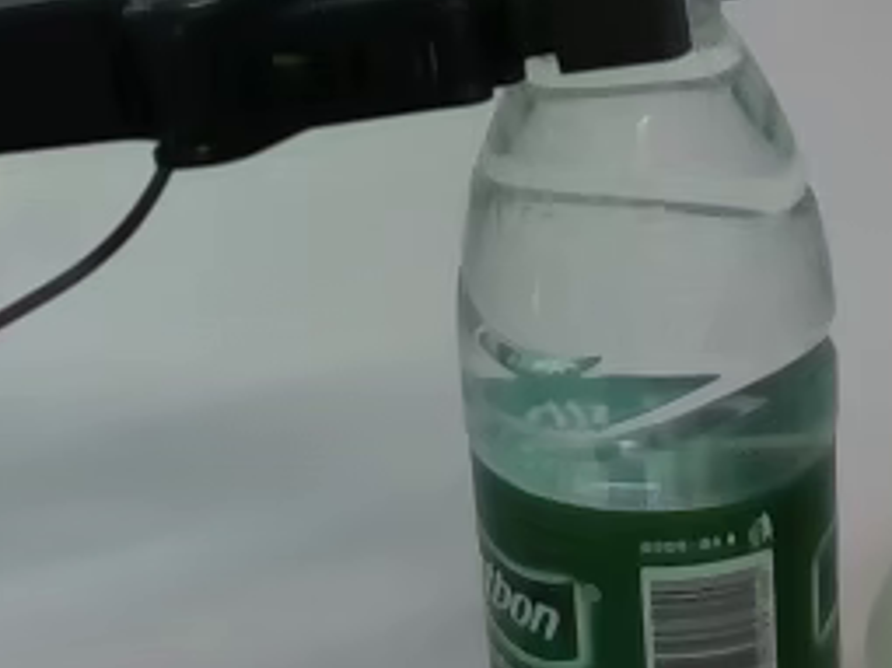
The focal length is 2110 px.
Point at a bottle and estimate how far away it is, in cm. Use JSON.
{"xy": [645, 306], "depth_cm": 31.8}
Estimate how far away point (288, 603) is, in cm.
47.6
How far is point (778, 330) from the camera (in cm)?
32.3
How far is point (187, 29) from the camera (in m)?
0.319
